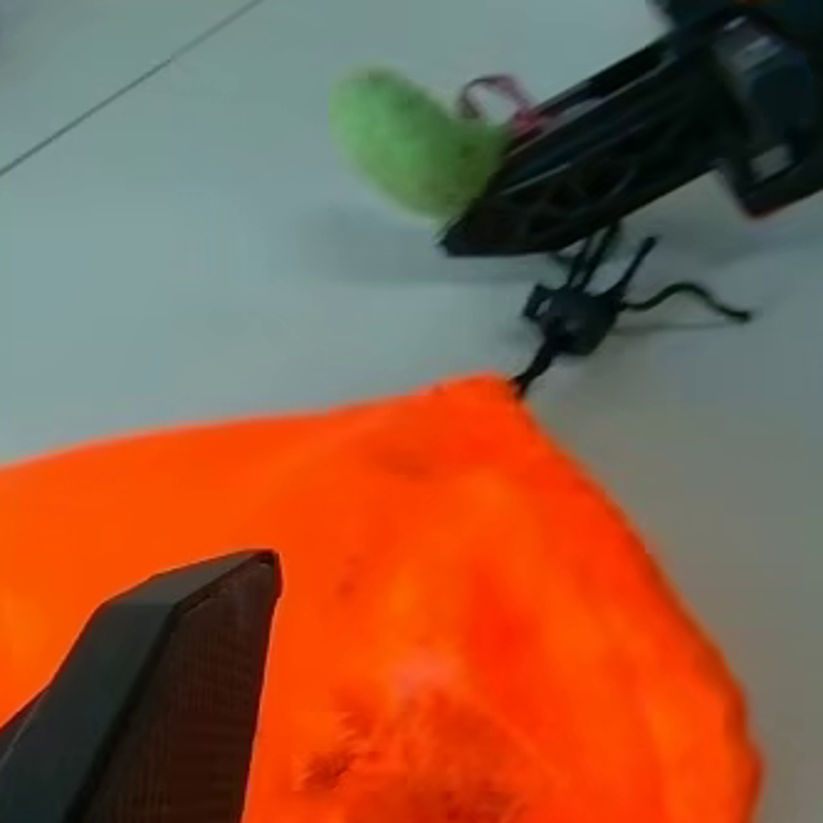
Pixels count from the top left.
Side to side, the width of the fuzzy green charm at (x=428, y=156) is about 2.5 cm.
Along the camera's viewing axis, the fuzzy green charm at (x=428, y=156) is 23.2 cm out.
End to end, the fuzzy green charm at (x=428, y=156) spans about 4.0 cm.
